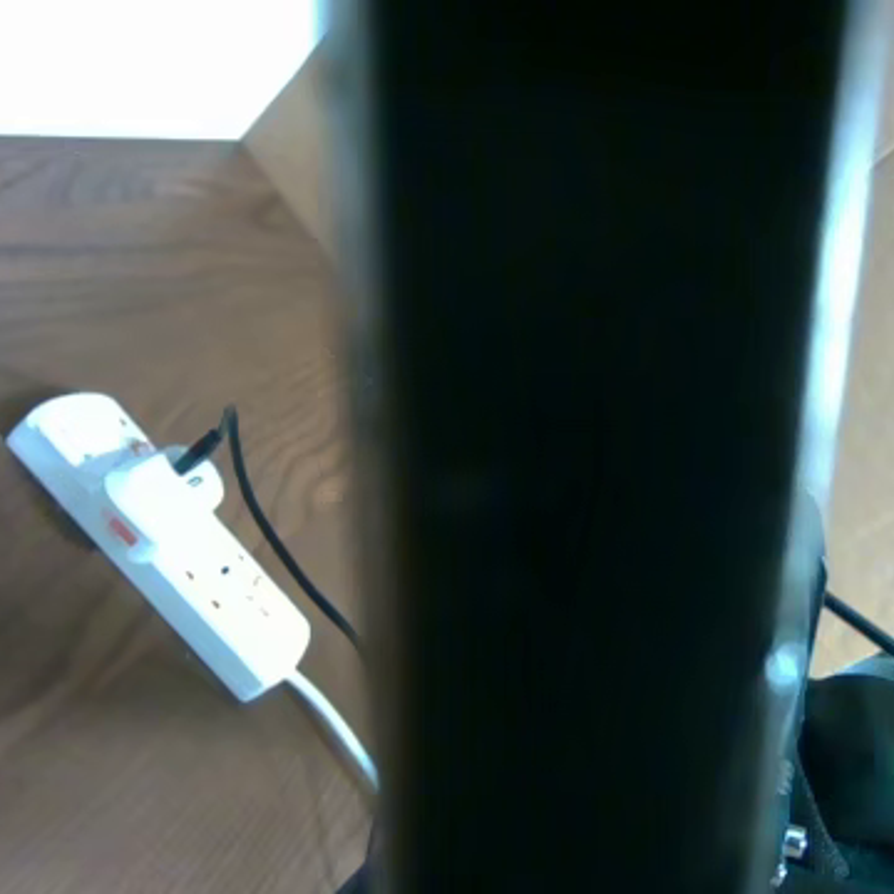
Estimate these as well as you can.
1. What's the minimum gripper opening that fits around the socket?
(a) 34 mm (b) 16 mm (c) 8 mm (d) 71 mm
(d) 71 mm
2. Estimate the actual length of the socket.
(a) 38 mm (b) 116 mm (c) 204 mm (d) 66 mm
(c) 204 mm
